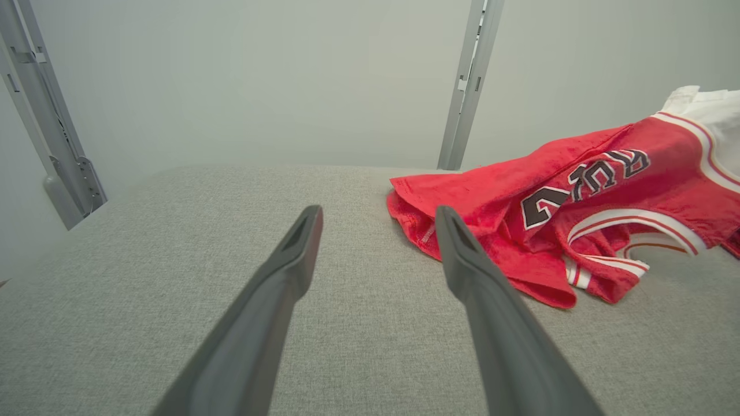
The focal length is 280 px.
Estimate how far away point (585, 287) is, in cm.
26.7
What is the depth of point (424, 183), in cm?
35.7
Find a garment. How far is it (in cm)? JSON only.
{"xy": [628, 186], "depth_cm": 27.8}
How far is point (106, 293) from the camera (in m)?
0.23
